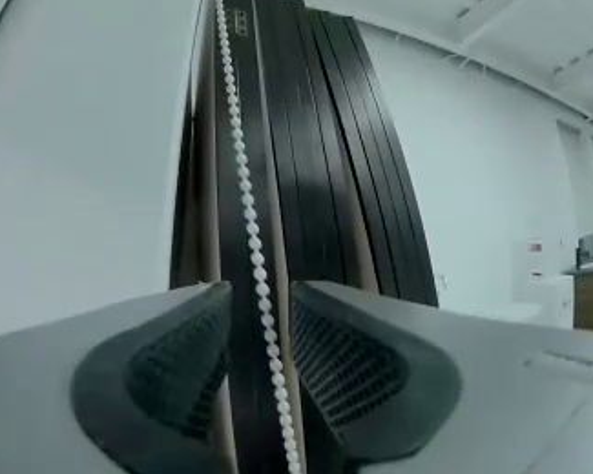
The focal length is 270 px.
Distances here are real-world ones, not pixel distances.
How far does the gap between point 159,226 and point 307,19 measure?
1.785ft

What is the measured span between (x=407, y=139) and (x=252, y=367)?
1721mm

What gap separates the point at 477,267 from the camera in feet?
5.927

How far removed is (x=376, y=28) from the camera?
1.639 meters

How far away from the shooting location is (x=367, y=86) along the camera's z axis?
0.510 metres

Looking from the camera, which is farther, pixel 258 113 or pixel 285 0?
pixel 285 0

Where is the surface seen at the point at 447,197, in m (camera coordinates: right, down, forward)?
(0.996, -0.211, 1.740)

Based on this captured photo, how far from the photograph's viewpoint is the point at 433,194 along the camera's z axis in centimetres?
169.5

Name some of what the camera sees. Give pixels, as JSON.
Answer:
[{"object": "white bead chain", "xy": [245, 185]}]

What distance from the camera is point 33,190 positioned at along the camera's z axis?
183mm

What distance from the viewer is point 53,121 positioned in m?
0.184

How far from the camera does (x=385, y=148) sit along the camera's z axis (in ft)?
1.694

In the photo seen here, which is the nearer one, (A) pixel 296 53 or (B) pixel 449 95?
(A) pixel 296 53

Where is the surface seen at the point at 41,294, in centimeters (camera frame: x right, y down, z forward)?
(-21.8, 6.8, 19.0)

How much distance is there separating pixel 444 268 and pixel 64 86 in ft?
6.318

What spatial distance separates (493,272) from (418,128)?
3.791 ft

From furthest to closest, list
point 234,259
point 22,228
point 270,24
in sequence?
point 270,24, point 234,259, point 22,228

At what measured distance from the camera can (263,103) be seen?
1.037ft
